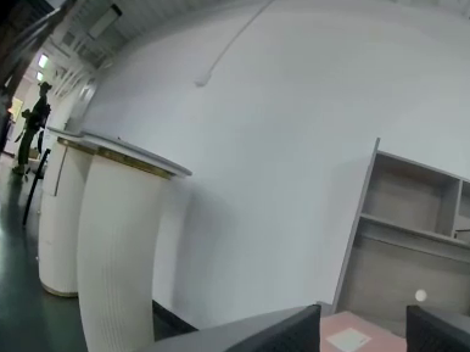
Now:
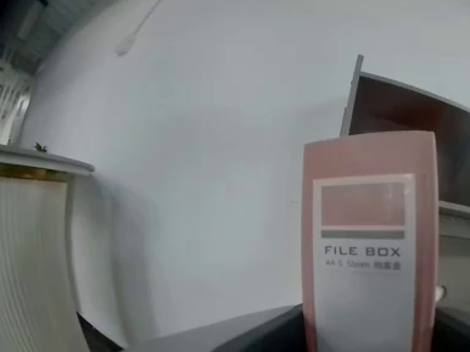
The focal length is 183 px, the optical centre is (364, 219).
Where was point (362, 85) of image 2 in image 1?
[377, 159]
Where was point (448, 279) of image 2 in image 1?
[429, 285]
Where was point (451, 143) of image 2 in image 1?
[438, 190]
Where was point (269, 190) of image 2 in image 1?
[317, 212]
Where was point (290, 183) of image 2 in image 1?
[330, 209]
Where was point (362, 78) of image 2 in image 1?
[378, 155]
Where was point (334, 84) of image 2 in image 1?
[363, 148]
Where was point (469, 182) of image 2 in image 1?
[446, 217]
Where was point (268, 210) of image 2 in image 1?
[315, 224]
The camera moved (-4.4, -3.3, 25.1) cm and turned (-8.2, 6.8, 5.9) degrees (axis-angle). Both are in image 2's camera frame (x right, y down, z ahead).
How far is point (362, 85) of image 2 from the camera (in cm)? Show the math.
Same point in image 1: (377, 159)
Lens distortion: too large to triangulate
Depth by eye ~ 30.8 cm
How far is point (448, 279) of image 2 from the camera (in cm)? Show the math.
Same point in image 1: (429, 285)
Lens distortion: too large to triangulate
Depth by eye ~ 47.0 cm
